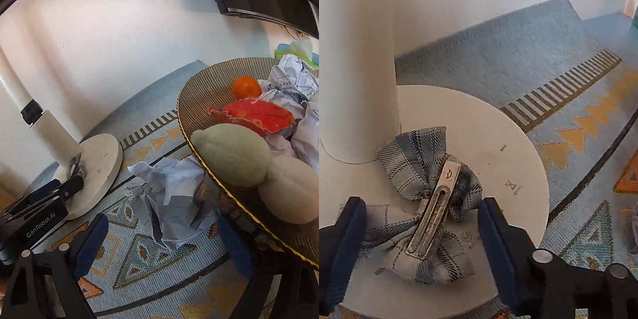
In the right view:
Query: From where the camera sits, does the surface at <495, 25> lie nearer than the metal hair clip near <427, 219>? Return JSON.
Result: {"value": false}
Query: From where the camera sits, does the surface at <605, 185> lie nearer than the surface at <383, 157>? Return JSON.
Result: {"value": false}
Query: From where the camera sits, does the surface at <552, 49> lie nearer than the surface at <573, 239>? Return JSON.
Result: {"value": false}
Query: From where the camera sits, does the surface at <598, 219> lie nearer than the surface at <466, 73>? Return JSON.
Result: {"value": true}
